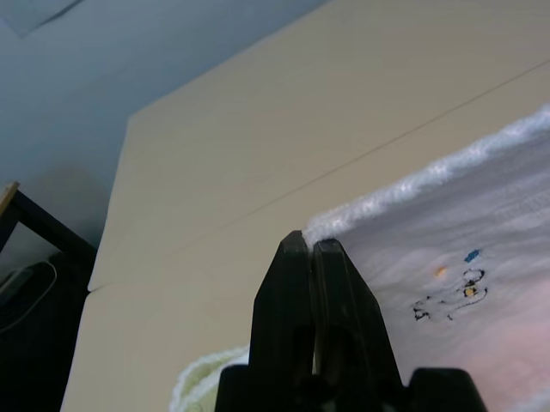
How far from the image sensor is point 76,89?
1136mm

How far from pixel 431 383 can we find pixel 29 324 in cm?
175.8

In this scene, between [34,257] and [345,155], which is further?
[34,257]

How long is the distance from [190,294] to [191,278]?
0.023 metres

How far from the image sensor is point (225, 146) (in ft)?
1.860

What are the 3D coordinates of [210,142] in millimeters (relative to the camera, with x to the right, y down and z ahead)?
(-111, -121, 600)

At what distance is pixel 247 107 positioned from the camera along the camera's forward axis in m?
0.629

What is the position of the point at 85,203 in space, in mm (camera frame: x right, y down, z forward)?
(-803, -32, 1452)

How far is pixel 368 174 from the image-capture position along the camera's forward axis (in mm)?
382

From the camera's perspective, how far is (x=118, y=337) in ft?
1.253

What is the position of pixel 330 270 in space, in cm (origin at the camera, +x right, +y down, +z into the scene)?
(1.5, 1.6, 9.0)

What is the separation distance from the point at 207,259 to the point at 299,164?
168 millimetres

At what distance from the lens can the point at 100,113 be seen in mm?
1203

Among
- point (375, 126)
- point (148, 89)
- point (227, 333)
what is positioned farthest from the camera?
point (148, 89)

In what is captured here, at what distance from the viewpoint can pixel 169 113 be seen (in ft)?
2.588

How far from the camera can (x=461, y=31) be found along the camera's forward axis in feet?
1.608

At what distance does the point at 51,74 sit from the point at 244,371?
52.71 inches

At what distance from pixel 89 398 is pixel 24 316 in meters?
1.457

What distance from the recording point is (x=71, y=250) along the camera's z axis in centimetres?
109.8

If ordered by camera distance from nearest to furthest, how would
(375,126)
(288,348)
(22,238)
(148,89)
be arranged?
1. (288,348)
2. (375,126)
3. (148,89)
4. (22,238)

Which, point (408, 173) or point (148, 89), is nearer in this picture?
point (408, 173)

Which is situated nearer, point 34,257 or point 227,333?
point 227,333

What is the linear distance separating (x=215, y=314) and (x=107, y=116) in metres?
1.108
